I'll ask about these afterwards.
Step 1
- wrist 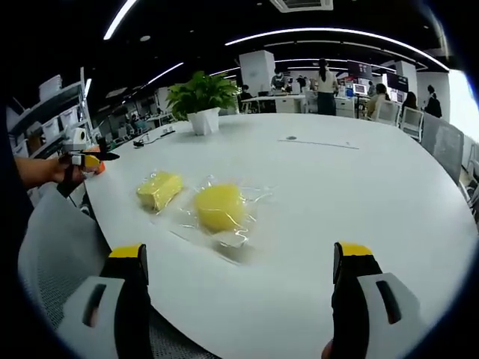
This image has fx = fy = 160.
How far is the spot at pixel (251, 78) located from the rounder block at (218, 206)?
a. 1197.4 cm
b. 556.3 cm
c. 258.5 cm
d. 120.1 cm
b.
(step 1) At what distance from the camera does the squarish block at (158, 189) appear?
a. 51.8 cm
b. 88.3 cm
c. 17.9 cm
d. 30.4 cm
d.
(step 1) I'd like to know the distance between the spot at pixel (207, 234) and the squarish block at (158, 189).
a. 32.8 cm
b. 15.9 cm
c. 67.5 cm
b.
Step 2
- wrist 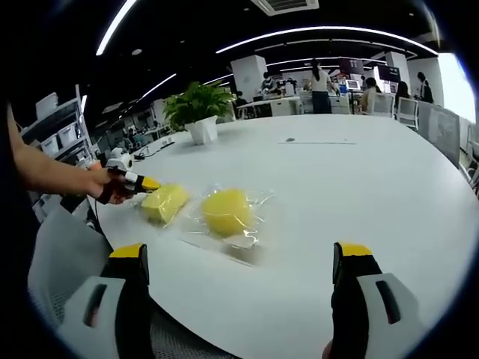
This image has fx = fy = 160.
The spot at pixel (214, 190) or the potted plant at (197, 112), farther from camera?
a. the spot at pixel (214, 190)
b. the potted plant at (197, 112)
b.
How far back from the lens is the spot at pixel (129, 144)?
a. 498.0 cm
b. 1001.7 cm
a.
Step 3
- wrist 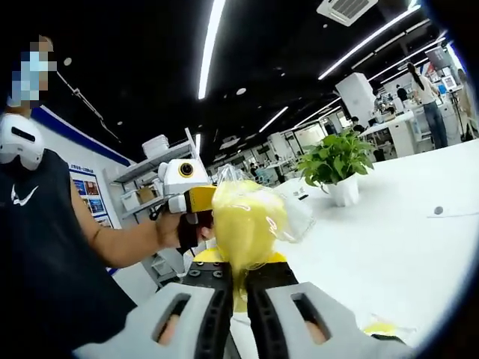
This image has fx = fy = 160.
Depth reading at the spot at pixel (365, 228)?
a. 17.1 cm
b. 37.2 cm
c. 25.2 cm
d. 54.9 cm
b.
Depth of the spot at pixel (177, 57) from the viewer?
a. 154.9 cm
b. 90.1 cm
a.
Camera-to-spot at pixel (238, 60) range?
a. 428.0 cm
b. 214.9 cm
b.
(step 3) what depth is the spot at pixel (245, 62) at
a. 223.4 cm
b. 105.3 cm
a.
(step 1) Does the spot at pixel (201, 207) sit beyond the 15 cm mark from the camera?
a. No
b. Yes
b.
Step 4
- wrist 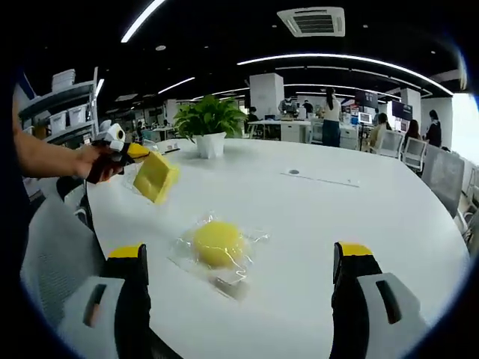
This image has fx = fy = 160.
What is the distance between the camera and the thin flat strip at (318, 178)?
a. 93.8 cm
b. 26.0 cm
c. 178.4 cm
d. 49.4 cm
d.
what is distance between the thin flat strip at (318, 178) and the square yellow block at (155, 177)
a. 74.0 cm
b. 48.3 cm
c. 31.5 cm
b.
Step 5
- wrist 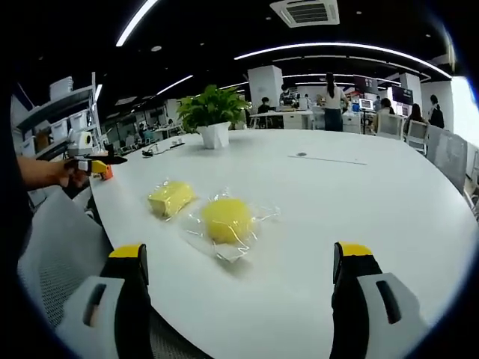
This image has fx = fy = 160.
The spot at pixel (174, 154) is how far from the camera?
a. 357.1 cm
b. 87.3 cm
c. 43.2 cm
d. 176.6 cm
b.
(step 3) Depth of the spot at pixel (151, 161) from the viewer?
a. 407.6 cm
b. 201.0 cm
b.
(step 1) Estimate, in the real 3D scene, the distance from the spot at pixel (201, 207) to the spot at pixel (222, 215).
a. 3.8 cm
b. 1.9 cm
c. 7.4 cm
a.
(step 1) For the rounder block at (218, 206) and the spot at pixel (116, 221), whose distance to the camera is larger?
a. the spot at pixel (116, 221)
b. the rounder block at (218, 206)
a.
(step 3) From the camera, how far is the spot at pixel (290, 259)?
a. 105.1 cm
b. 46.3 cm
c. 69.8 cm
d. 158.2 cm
b.
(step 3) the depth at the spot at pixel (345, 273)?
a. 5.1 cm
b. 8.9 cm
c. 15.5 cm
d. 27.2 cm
d.
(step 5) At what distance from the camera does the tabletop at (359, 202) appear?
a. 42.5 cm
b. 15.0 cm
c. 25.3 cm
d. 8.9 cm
c.
